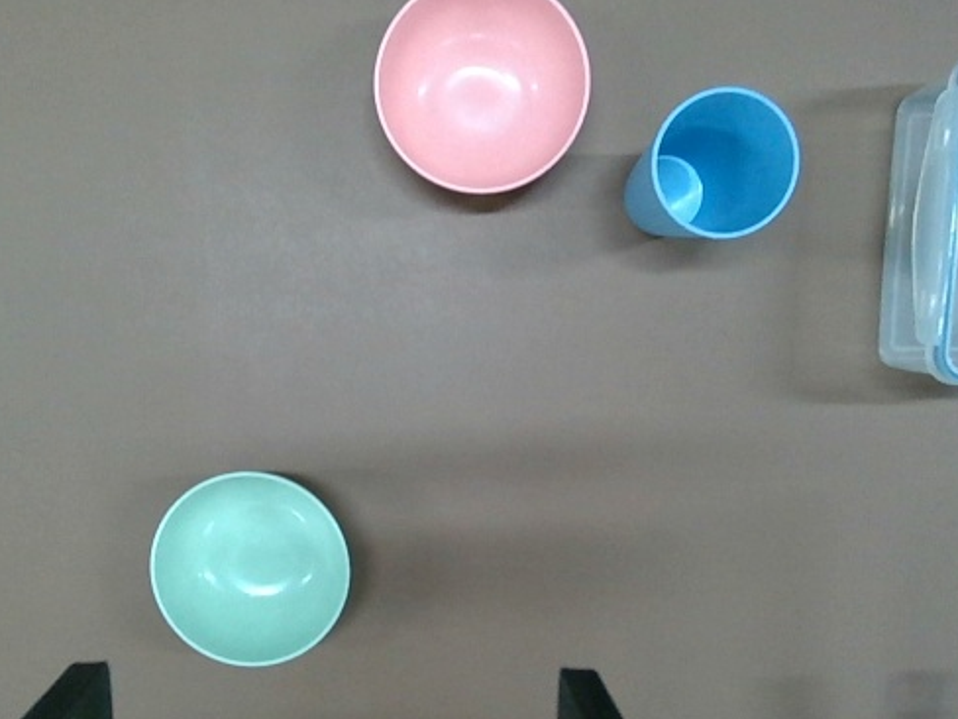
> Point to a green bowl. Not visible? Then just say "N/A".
(250, 568)
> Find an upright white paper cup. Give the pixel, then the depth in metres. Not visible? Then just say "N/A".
N/A
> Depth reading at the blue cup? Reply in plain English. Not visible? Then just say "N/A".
Looks like 0.499 m.
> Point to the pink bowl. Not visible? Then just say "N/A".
(479, 77)
